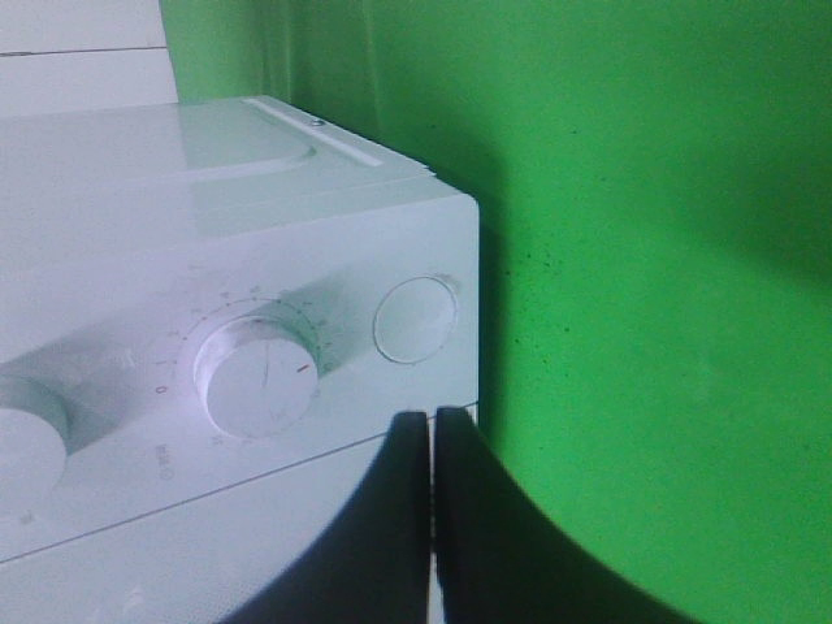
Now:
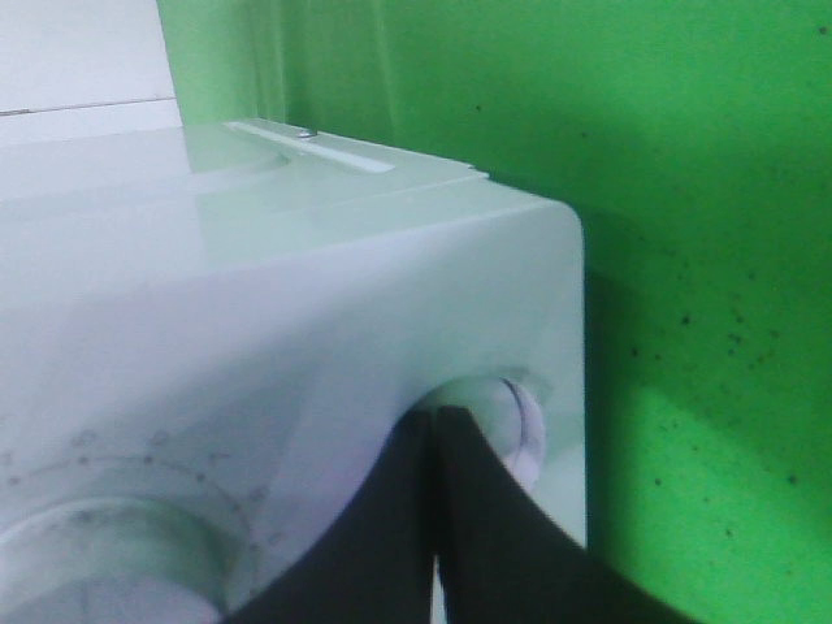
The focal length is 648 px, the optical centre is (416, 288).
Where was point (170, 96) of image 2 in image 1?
[162, 46]
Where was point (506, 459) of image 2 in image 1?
[436, 318]
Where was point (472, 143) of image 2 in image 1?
[428, 146]
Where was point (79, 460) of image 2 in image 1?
[253, 299]
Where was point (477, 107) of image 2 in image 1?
[432, 126]
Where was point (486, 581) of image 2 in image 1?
on the gripper
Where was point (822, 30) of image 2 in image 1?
[576, 131]
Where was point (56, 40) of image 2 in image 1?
out of view
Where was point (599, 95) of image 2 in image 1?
[495, 136]
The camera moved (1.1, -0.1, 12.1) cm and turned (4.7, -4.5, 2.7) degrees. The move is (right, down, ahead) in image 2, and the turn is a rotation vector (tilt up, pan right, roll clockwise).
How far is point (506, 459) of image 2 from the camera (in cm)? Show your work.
Same point in image 1: (436, 318)
Lens distortion: small
With the camera's turn undone = (436, 318) rotated by (-4.7, 4.5, -2.7) degrees = (490, 370)
Parallax in y = 370 - 459 = -89 px
Pixels from centre = 370 - 288 = 82 px
Depth = (focal length · move down - pixels from centre · move ahead) / parallax = (648 · (-0.1) - 82 · 12.1) / (-89) = (-64.8 - 992.2) / (-89) = -1057 / (-89) = 11.9 cm
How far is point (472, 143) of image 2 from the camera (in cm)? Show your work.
Same point in image 1: (428, 146)
Lens distortion: small
With the camera's turn undone = (428, 146) rotated by (-4.7, 4.5, -2.7) degrees = (473, 199)
Parallax in y = 199 - 143 = 56 px
Pixels from centre = 199 - 288 = -89 px
Depth = (focal length · move down - pixels from centre · move ahead) / parallax = (648 · (-0.1) - (-89) · 12.1) / 56 = (-64.8 - (-1076.9)) / 56 = 1012.1 / 56 = 18.1 cm
